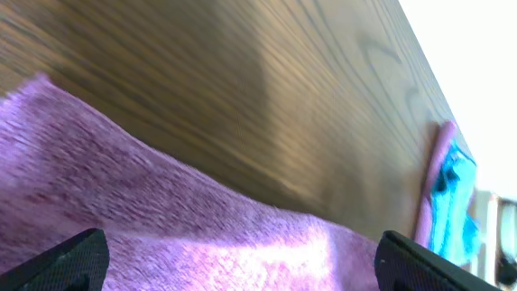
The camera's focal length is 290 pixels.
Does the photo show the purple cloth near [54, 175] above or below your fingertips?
above
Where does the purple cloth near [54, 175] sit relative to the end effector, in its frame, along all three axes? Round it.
3 inches left, 1 inch up, 1 inch forward
